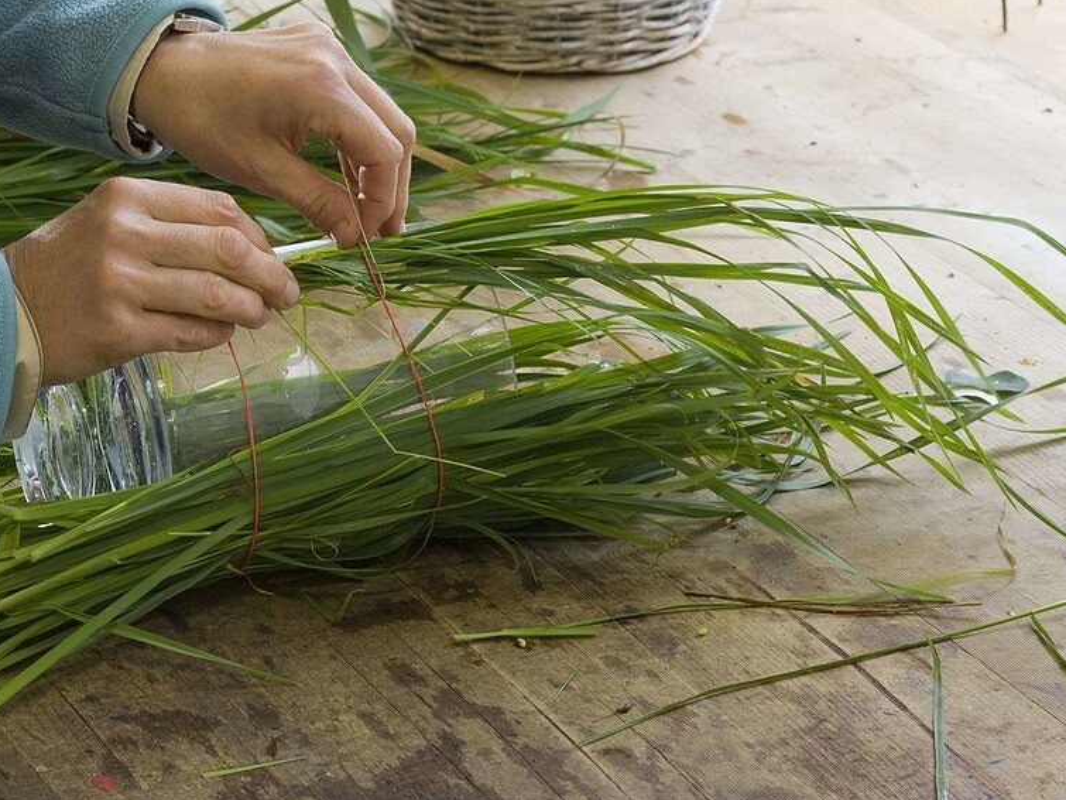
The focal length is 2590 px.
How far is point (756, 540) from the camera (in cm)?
110.7
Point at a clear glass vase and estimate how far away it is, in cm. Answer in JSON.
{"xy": [213, 396], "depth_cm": 108.5}
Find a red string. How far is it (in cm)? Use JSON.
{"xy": [404, 349], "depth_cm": 108.0}
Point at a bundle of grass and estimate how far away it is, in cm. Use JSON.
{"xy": [492, 457], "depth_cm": 109.1}
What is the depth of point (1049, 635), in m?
1.04
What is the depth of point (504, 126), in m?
1.45
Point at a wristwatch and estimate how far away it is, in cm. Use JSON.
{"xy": [172, 27], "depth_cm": 111.4}
